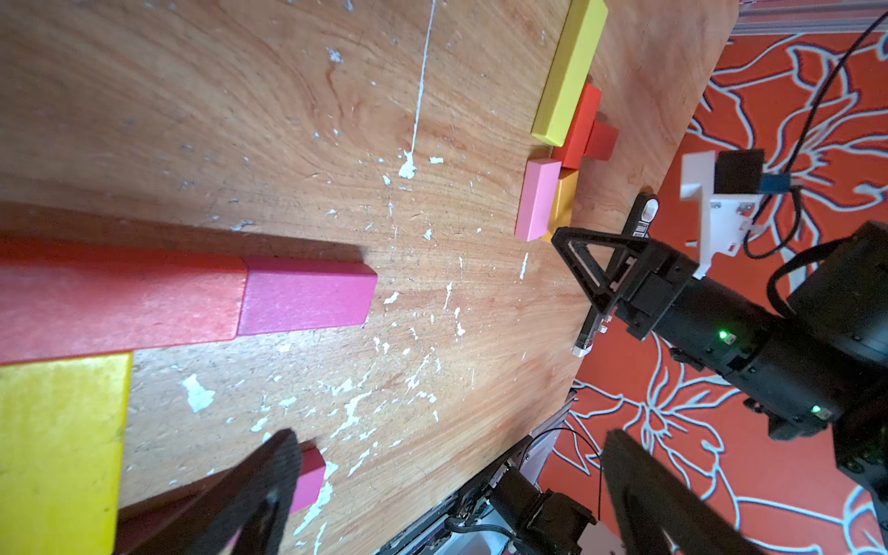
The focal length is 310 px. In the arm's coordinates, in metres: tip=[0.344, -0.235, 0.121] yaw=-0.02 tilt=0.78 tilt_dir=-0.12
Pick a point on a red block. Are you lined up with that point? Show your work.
Red block: at (120, 302)
Going straight down, the gripper lands at: (321, 311)
Error right in the picture ≈ -0.057 m
Error up in the picture ≈ 0.035 m
Picture right, in the arm's axes = (cos(yaw), sin(yaw)) = (cos(-0.02), sin(-0.02)) = (1.000, -0.020)
Picture up, in the arm's axes = (-sin(yaw), cos(yaw)) = (0.020, 1.000)
Move = error right × picture right + error up × picture up = -0.057 × (1.000, -0.020) + 0.035 × (0.020, 1.000) = (-0.056, 0.036) m
New position = tip + move = (0.344, -0.235) + (-0.056, 0.036) = (0.288, -0.199) m
Distance to move = √((-0.056)² + 0.036²) = 0.067 m
Lined up (within 0.02 m)? 0.067 ≥ 0.02, so no
